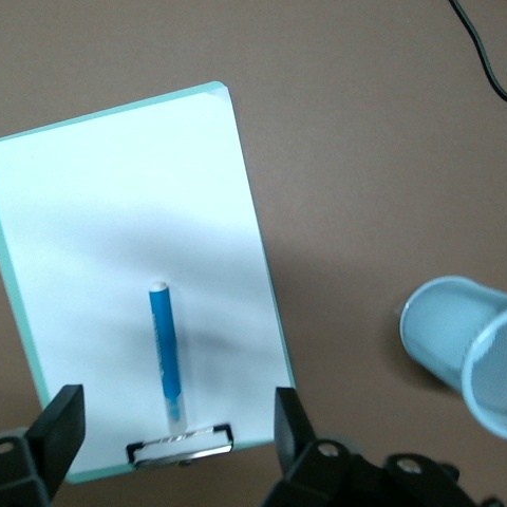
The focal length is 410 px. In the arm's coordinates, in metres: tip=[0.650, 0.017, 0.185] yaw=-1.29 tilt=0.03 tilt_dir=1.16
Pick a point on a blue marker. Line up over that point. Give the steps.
Blue marker: pixel (165, 358)
Going straight down, the gripper lands at: (200, 305)
Offset right in the image: about -0.030 m
Offset up in the image: about -0.042 m
Image right, in the arm's axes = (cos(yaw), sin(yaw)) = (cos(-1.29), sin(-1.29)) = (0.277, -0.961)
Image up, in the arm's axes = (-sin(yaw), cos(yaw)) = (0.961, 0.277)
Move = offset right * image right + offset up * image up = -0.030 * (0.277, -0.961) + (-0.042) * (0.961, 0.277) = (-0.049, 0.017) m
Target = tip + move = (0.650, 0.017) + (-0.049, 0.017) = (0.601, 0.034) m
Distance to move = sqrt((-0.049)^2 + 0.017^2) = 0.052 m
Lined up before moving (within 0.02 m)? 0.052 >= 0.02, so no
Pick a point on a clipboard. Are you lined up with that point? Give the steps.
Clipboard: pixel (80, 231)
Going straight down, the gripper lands at: (200, 305)
Offset right in the image: about -0.099 m
Offset up in the image: about 0.064 m
Image right, in the arm's axes = (cos(yaw), sin(yaw)) = (cos(-1.29), sin(-1.29)) = (0.277, -0.961)
Image up, in the arm's axes = (-sin(yaw), cos(yaw)) = (0.961, 0.277)
Move = offset right * image right + offset up * image up = -0.099 * (0.277, -0.961) + 0.064 * (0.961, 0.277) = (0.034, 0.113) m
Target = tip + move = (0.650, 0.017) + (0.034, 0.113) = (0.684, 0.130) m
Distance to move = sqrt(0.034^2 + 0.113^2) = 0.118 m
Lined up (within 0.02 m)? 0.118 >= 0.02, so no
